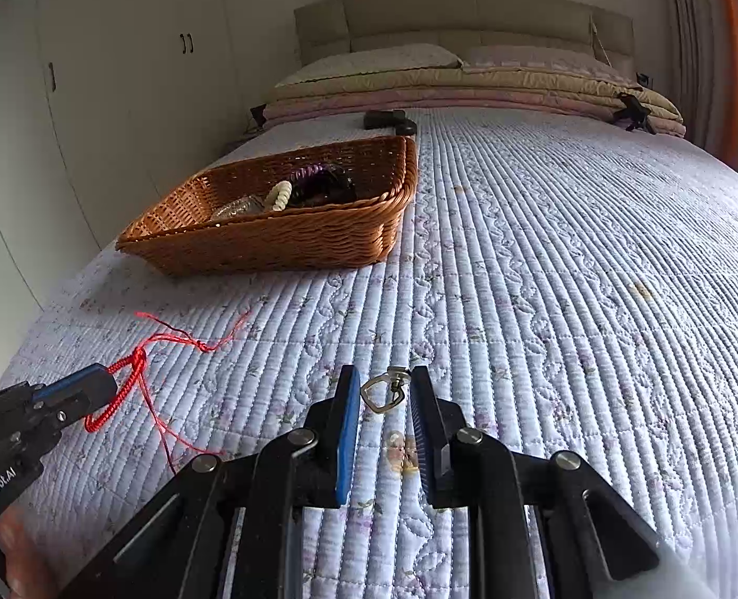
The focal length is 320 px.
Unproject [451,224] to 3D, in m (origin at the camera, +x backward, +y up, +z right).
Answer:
(-0.282, 0.068, 0.074)

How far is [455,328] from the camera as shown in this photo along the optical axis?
0.189 meters

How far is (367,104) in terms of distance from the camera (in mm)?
976

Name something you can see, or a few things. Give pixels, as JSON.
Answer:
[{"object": "small metal ring", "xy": [381, 395]}]

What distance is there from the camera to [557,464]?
0.202ft

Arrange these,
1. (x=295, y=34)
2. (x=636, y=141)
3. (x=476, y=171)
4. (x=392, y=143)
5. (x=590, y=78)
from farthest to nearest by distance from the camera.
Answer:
1. (x=295, y=34)
2. (x=590, y=78)
3. (x=636, y=141)
4. (x=476, y=171)
5. (x=392, y=143)

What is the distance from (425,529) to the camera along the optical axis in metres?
0.106

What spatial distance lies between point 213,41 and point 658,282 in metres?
2.165

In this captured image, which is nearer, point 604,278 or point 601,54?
point 604,278

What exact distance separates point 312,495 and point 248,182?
374 millimetres

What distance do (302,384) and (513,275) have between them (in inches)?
6.32

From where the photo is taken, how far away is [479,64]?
857mm

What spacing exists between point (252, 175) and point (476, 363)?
0.333m

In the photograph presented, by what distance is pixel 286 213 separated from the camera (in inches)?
7.90

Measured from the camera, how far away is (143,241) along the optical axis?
0.225 meters

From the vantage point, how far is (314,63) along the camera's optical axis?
3.477ft

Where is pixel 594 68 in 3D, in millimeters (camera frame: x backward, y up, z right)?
(-766, 880, 843)

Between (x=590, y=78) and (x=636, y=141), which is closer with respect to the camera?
(x=636, y=141)
